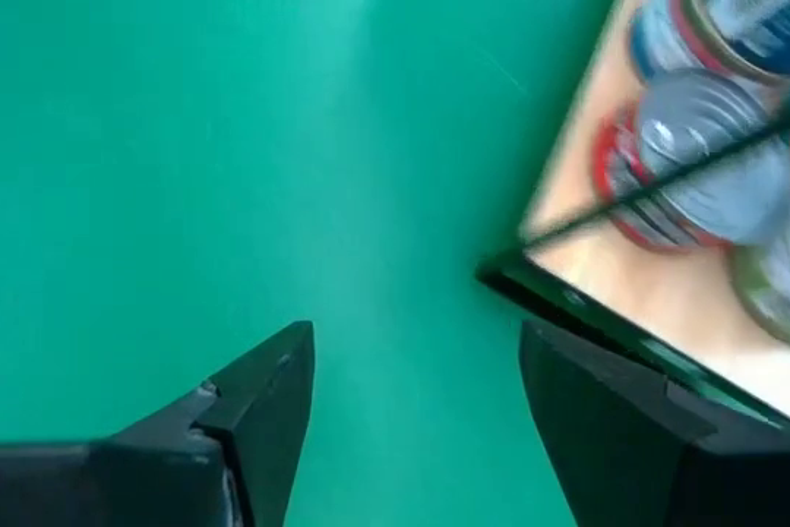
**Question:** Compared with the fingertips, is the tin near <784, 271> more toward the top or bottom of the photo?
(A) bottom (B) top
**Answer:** B

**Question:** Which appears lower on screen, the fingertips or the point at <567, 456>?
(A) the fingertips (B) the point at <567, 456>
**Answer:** B

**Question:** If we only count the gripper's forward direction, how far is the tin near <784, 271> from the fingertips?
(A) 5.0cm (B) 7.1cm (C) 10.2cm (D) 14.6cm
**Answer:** C

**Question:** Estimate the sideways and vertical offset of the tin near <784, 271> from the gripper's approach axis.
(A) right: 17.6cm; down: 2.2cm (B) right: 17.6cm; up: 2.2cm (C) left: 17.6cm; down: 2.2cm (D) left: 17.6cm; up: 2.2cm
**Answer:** A

